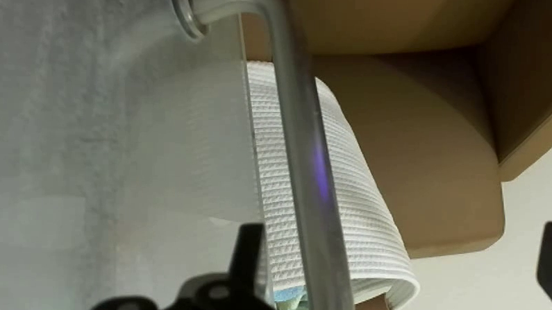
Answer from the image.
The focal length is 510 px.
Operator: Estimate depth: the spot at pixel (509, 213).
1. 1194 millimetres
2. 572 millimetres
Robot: 1
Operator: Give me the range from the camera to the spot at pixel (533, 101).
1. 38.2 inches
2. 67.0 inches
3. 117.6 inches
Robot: 1
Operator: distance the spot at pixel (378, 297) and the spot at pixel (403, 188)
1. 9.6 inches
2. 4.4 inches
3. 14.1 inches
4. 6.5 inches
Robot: 3
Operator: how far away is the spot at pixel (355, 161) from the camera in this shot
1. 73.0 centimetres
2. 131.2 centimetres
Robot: 1
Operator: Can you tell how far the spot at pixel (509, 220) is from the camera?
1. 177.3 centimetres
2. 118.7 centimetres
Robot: 2
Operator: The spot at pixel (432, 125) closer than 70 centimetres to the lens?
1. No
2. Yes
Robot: 1
